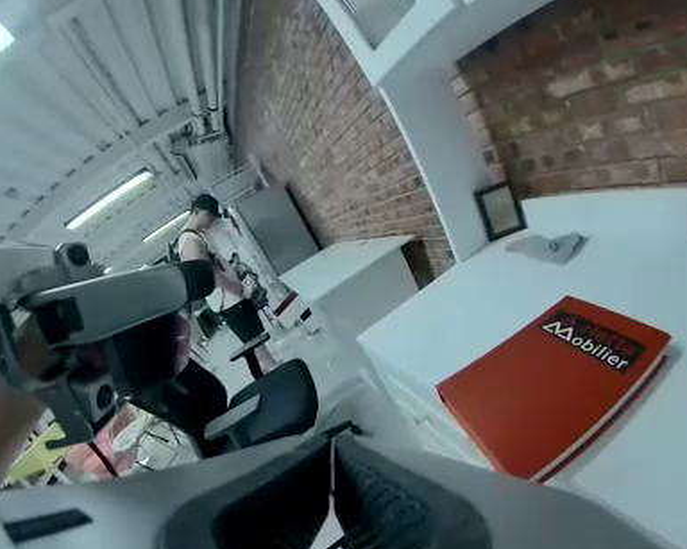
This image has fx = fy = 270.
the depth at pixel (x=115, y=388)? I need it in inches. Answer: 5.8 inches, roughly.
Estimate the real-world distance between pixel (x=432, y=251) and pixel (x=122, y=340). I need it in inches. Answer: Looks like 51.9 inches.
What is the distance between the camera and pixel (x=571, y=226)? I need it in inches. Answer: About 22.5 inches from the camera.
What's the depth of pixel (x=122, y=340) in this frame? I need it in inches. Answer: Somewhere near 5.5 inches.
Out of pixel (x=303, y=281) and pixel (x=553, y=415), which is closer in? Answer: The nearer one is pixel (x=553, y=415).
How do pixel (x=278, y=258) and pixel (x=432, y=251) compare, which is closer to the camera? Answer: Pixel (x=432, y=251) is nearer the lens.
